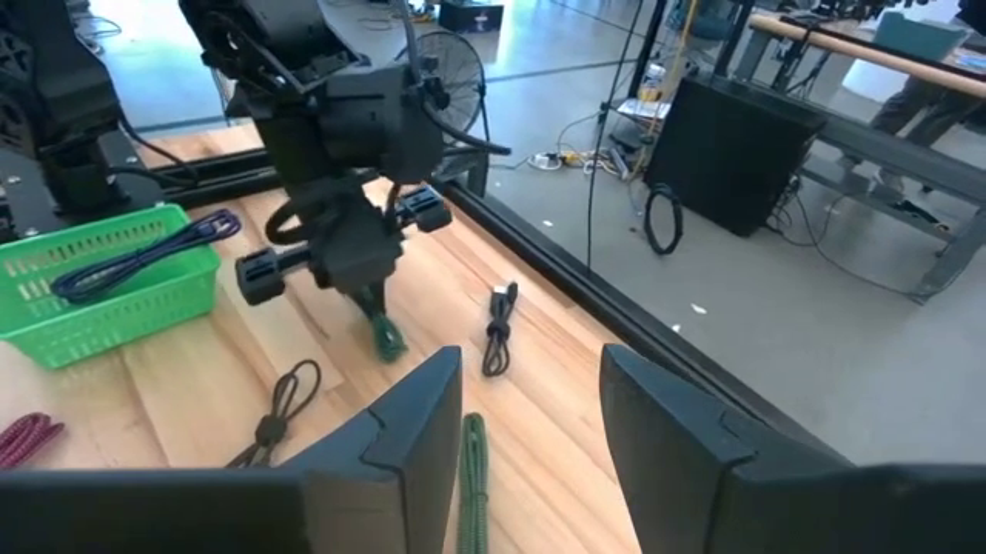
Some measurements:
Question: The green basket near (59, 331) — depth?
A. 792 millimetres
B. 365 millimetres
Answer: B

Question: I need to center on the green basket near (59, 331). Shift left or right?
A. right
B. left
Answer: B

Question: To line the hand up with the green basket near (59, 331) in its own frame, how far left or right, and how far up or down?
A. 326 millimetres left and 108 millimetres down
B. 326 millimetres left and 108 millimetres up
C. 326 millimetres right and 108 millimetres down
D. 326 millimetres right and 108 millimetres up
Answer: A

